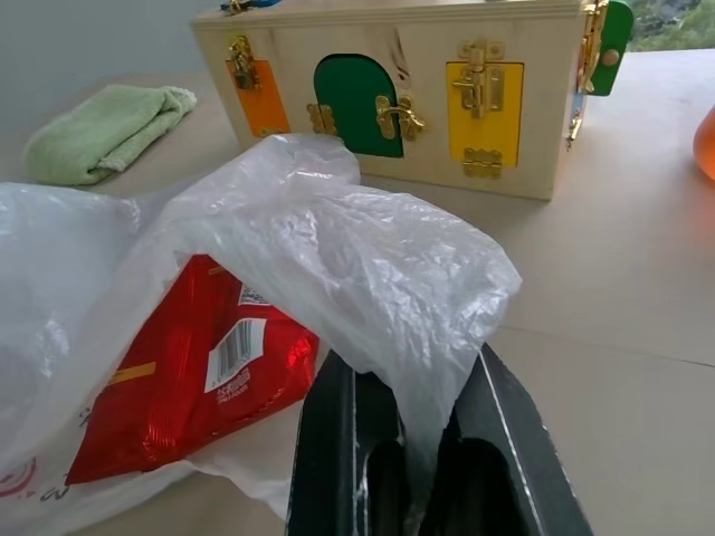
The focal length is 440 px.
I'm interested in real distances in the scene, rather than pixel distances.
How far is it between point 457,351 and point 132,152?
1.567ft

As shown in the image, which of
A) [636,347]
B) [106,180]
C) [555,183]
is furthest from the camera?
[106,180]

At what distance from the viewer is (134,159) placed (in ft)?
1.493

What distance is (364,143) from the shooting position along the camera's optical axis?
318 mm

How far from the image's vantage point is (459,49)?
23.7 centimetres

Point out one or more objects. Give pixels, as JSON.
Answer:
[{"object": "shiny red snack packet", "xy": [190, 380]}]

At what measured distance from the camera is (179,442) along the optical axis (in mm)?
173

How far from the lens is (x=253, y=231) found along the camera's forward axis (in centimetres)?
8.7

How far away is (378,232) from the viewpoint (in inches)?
3.24

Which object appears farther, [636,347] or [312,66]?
[312,66]

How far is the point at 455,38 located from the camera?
233mm

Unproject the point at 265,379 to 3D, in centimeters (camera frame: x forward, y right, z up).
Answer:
(17.9, -3.5, -4.5)

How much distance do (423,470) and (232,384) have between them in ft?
0.444

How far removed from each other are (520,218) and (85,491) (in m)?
0.260

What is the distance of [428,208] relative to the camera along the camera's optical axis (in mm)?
96

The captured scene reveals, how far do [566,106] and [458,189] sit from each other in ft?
0.281

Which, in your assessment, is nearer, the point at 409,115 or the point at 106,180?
the point at 409,115

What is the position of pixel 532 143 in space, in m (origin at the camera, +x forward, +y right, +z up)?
(0.260, 0.107, 0.074)
